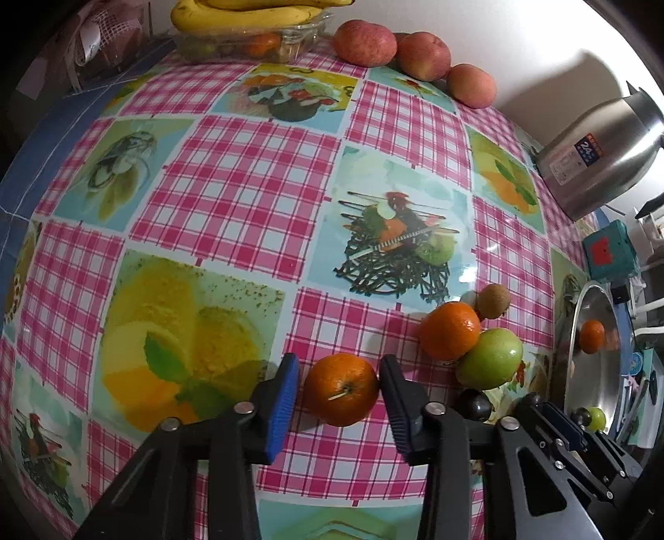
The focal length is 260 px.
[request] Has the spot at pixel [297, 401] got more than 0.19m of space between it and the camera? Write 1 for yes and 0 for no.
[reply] 0
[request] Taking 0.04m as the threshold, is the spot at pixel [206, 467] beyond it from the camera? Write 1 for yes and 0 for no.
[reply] 1
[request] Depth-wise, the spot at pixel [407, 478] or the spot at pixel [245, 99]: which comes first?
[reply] The spot at pixel [407, 478].
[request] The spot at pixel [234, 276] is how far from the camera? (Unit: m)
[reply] 0.138m.
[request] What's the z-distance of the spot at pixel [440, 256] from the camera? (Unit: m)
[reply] 0.171m.
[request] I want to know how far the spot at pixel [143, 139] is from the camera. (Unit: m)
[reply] 0.143m.
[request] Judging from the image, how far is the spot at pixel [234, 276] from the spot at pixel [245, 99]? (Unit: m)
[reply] 0.168m.
